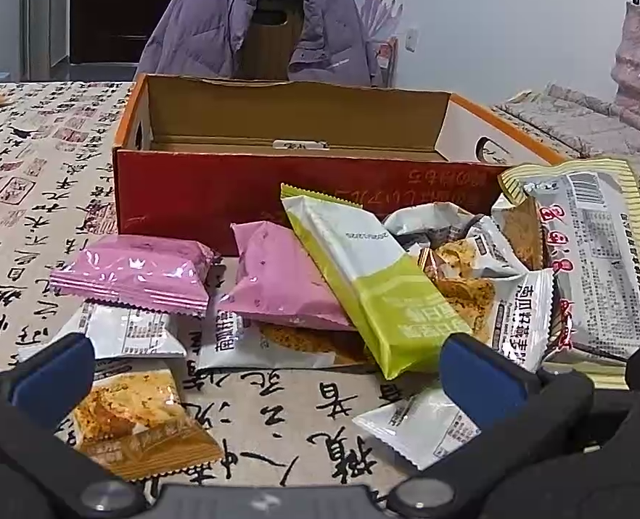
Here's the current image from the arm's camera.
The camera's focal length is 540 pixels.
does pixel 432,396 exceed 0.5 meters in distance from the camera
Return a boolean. False
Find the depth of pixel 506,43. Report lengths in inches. That's 55 inches.
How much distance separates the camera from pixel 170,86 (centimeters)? Its depth is about 49 centimeters.
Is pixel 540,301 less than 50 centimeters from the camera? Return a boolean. True
